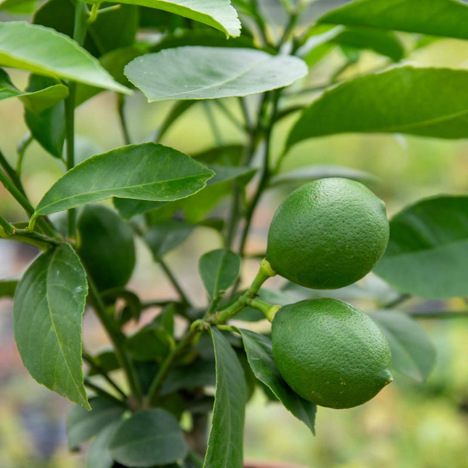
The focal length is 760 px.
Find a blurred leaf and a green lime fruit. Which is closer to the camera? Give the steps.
Blurred leaf: at (211, 72), depth ≈ 37.4 cm
Green lime fruit: at (328, 233), depth ≈ 33.5 cm
Comparison: 33.5 < 37.4
Closer: green lime fruit
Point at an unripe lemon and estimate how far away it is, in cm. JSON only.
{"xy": [331, 353], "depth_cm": 33.1}
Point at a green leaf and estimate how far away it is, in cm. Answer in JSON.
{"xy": [126, 178], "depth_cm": 34.6}
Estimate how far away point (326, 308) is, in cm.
34.3
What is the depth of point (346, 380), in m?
0.329
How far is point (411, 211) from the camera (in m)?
0.489
